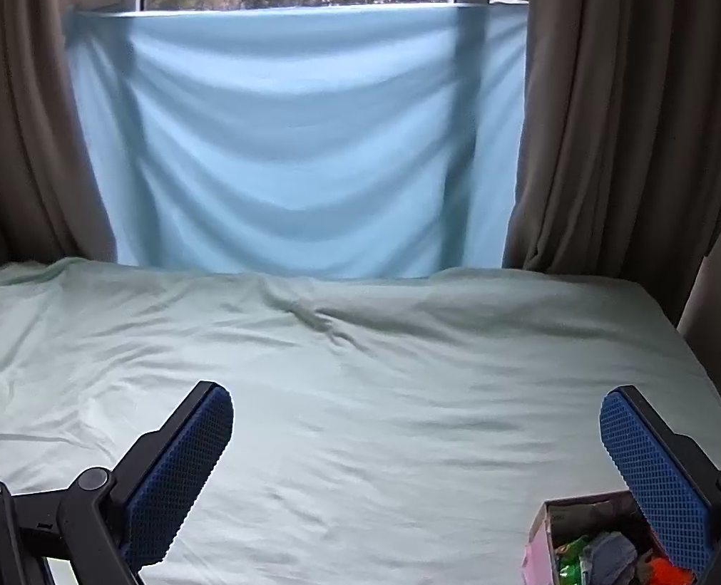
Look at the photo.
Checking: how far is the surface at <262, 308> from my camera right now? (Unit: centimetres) 94.3 centimetres
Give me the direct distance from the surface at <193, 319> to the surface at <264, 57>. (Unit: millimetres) 645 millimetres
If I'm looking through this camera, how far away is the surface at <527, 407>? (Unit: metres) 0.698 metres
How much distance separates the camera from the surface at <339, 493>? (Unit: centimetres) 59.8 centimetres
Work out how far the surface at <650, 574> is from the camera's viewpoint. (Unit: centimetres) 38.0 centimetres
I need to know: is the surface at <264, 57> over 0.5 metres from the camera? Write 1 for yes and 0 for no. 1
